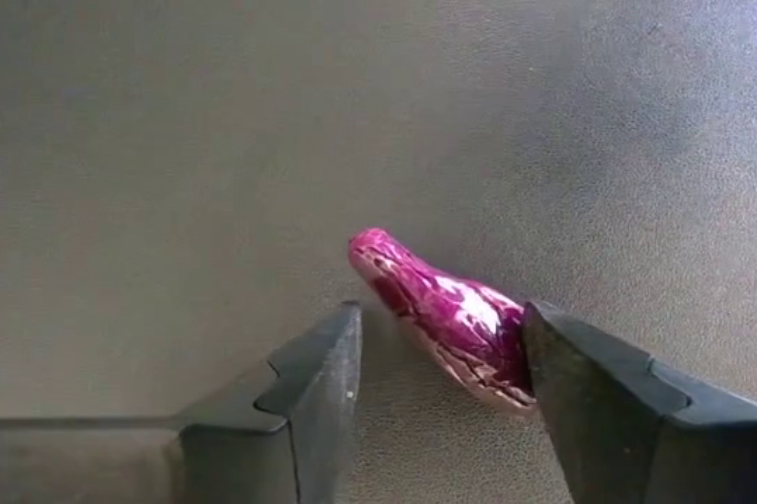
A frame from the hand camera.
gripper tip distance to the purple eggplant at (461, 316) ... 0.6 cm
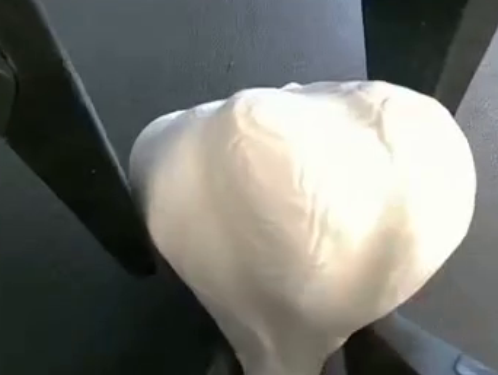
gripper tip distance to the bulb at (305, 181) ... 4.9 cm
